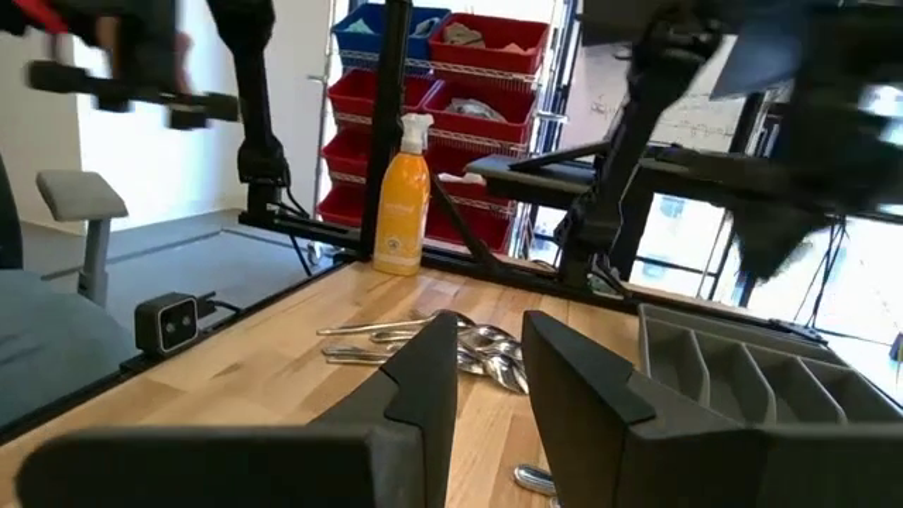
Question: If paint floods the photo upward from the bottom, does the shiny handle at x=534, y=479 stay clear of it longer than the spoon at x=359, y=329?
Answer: No

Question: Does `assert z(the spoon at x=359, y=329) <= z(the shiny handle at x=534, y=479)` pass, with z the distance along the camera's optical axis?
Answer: No

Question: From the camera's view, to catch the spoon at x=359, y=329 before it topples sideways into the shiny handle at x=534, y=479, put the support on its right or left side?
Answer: Right

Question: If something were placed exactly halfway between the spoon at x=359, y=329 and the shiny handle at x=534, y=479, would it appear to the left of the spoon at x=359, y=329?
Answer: No

